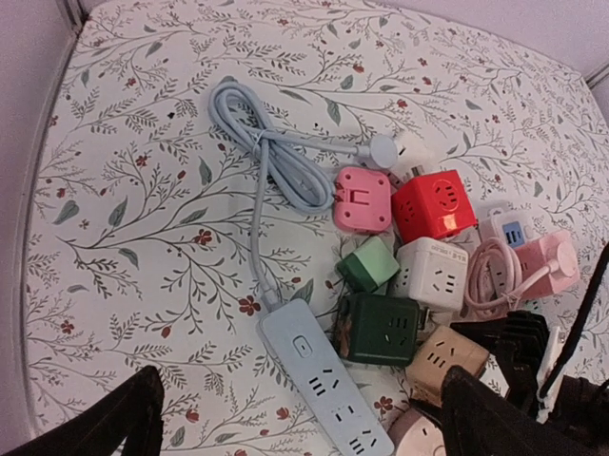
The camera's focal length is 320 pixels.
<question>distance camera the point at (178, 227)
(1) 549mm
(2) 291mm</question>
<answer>(2) 291mm</answer>
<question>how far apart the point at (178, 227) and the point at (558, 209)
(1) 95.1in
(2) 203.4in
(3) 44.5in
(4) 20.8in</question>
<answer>(4) 20.8in</answer>
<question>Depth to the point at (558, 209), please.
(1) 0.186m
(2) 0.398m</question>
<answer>(2) 0.398m</answer>
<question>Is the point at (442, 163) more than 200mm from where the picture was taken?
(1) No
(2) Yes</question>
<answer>(2) Yes</answer>
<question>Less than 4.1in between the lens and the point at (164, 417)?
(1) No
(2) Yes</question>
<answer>(1) No</answer>
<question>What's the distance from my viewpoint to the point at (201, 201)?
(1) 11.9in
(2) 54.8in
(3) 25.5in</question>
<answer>(1) 11.9in</answer>
